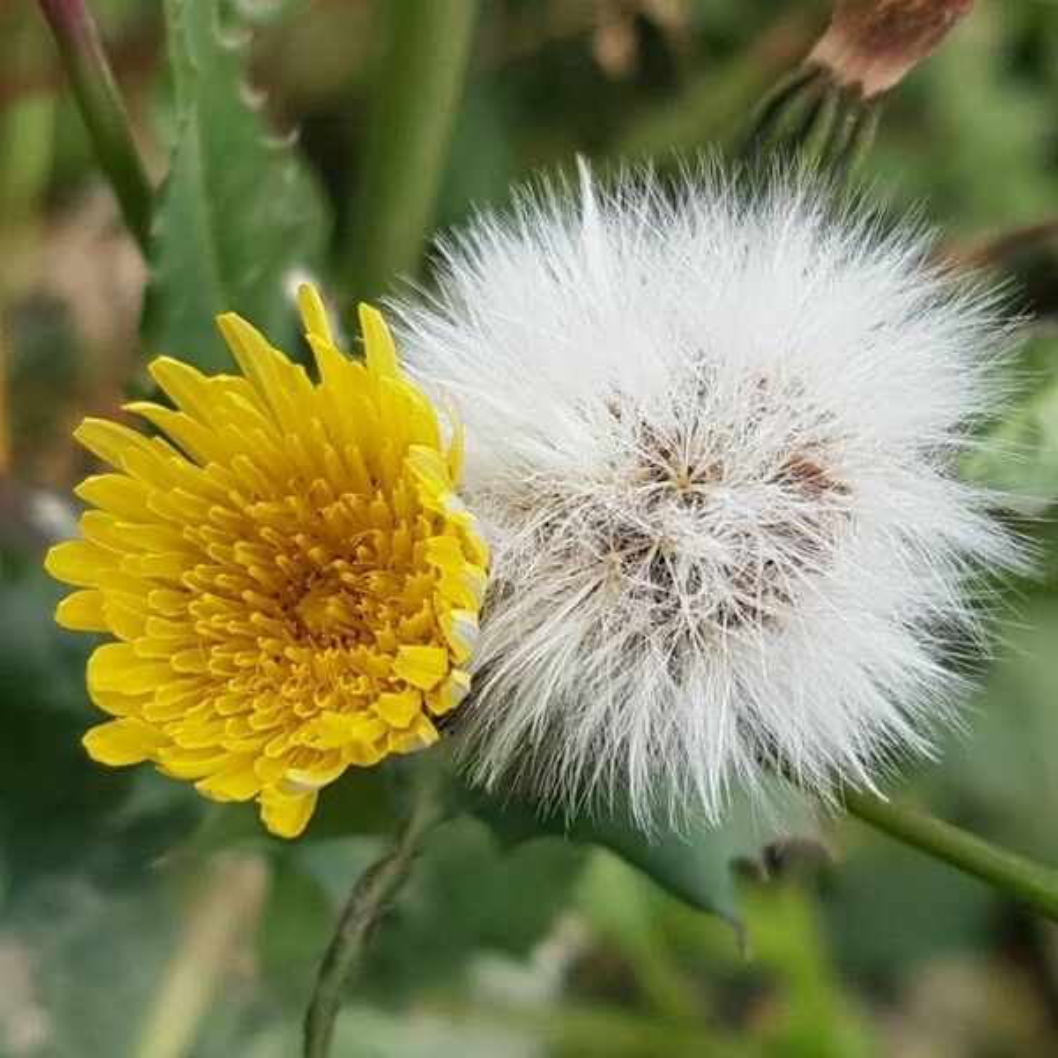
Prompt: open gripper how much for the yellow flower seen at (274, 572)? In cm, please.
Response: 2.4 centimeters

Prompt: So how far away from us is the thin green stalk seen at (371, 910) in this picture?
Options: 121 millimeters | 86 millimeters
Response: 121 millimeters

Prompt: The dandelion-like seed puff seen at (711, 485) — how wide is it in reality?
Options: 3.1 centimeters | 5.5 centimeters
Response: 3.1 centimeters

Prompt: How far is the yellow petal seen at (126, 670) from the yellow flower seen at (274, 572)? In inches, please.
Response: 0.3 inches

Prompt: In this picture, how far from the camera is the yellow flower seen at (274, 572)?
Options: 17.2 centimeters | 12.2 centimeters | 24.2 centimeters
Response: 12.2 centimeters

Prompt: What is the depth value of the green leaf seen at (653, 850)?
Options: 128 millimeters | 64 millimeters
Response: 128 millimeters

